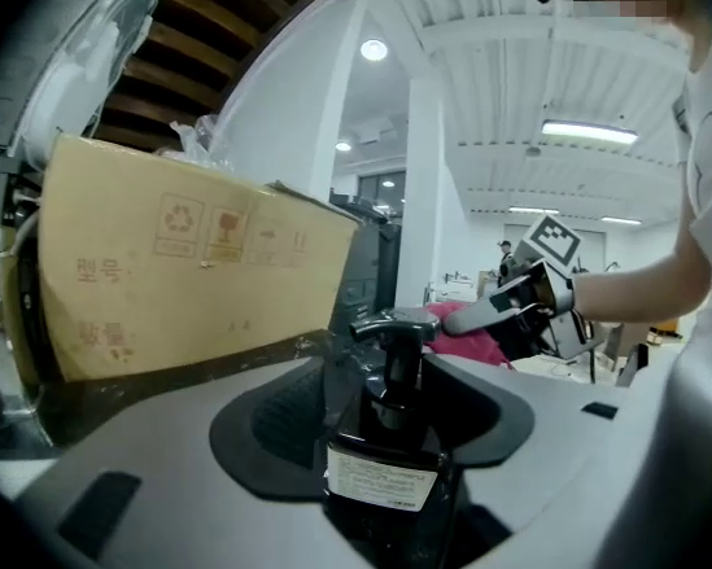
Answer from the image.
**Question:** Check which of the spot at pixel column 427, row 228 and the spot at pixel column 297, row 237 is farther from the camera.
**Answer:** The spot at pixel column 427, row 228, I'd say.

**Question:** How far from the camera would you say the spot at pixel column 231, row 301 is?
**Answer:** Maybe 0.265 m.

**Question:** How far would I have to move to get from the spot at pixel column 297, row 237 to the spot at pixel column 231, row 301 in a straight line?
**Answer:** Approximately 0.146 m.

**Question:** The spot at pixel column 266, row 307 or the spot at pixel column 475, row 126, farther from camera?
**Answer:** The spot at pixel column 475, row 126 lies farther out.

**Question:** Roughly how far is the spot at pixel column 480, row 353 from the spot at pixel column 436, row 173 in the actual scene?
**Answer:** About 1.335 m.

